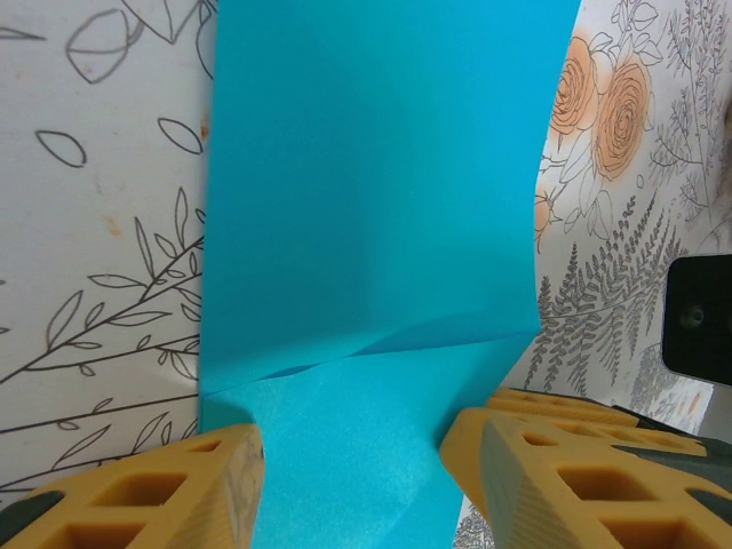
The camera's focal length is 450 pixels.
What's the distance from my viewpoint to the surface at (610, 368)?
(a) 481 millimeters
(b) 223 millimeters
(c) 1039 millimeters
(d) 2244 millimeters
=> (b)
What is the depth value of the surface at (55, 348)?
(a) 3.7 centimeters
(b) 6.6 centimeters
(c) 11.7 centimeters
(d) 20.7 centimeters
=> (b)
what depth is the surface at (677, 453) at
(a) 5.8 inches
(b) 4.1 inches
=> (b)
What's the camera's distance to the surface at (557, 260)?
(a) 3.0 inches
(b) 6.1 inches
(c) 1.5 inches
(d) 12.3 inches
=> (b)
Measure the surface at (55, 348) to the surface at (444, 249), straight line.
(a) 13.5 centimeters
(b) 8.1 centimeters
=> (b)
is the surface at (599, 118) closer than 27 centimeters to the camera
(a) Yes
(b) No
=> (a)
